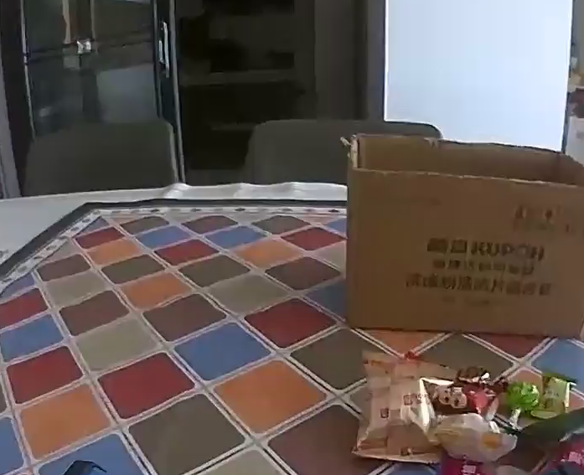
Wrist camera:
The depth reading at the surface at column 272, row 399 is 0.375 meters.
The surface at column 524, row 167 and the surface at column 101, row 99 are 1.703 meters apart.
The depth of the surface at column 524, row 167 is 0.512 meters.
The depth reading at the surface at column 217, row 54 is 2.958 meters.
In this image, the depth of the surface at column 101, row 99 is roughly 1.834 meters.
